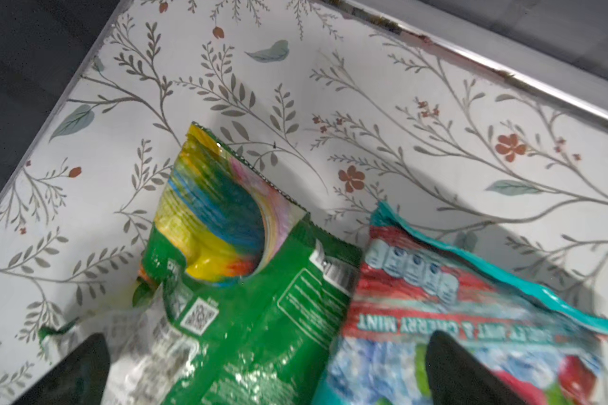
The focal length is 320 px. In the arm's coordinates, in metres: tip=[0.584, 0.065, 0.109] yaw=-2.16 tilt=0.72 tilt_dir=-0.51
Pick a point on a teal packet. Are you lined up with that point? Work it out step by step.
Teal packet: at (382, 363)
Where the gripper would land if lowered vertically: (271, 318)
Gap right in the image: about 0.046 m
Gap up in the image: about -0.014 m
Image right, in the arm's axes = (cos(yaw), sin(yaw)) = (cos(-2.16), sin(-2.16)) = (-0.556, -0.831)
Image up, in the arm's axes = (-sin(yaw), cos(yaw)) = (0.831, -0.556)
Move = gap right * image right + gap up * image up = 0.046 * (-0.556, -0.831) + (-0.014) * (0.831, -0.556) = (-0.037, -0.030) m
Goal = tip + move = (0.584, 0.065) + (-0.037, -0.030) = (0.547, 0.035) m
Distance to move = sqrt((-0.037)^2 + (-0.030)^2) = 0.048 m
Lined up (within 0.02 m)? 0.048 >= 0.02, so no
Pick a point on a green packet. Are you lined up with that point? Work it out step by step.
Green packet: at (243, 328)
Where the gripper would land if lowered vertically: (271, 318)
Gap right in the image: about -0.013 m
Gap up in the image: about -0.004 m
Image right, in the arm's axes = (cos(yaw), sin(yaw)) = (cos(-2.16), sin(-2.16)) = (-0.556, -0.831)
Image up, in the arm's axes = (-sin(yaw), cos(yaw)) = (0.831, -0.556)
Move = gap right * image right + gap up * image up = -0.013 * (-0.556, -0.831) + (-0.004) * (0.831, -0.556) = (0.004, 0.013) m
Goal = tip + move = (0.584, 0.065) + (0.004, 0.013) = (0.588, 0.078) m
Distance to move = sqrt(0.004^2 + 0.013^2) = 0.014 m
Lined up (within 0.02 m)? 0.014 < 0.02, so yes
